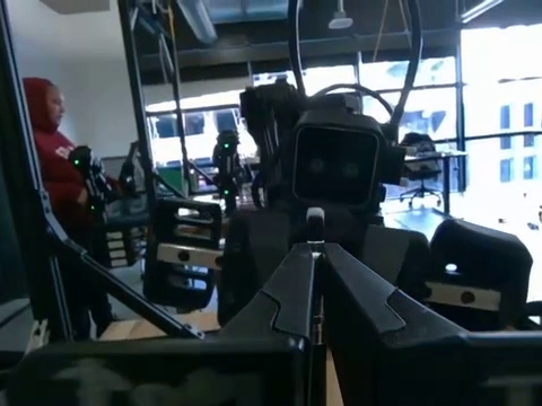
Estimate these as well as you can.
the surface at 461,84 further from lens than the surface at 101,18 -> yep
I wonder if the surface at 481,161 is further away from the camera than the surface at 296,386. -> yep
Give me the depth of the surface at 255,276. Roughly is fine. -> 16 cm
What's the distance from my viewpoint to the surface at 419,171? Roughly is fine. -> 462 cm
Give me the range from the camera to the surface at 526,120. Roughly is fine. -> 435 cm
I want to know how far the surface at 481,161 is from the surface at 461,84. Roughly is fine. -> 102 cm
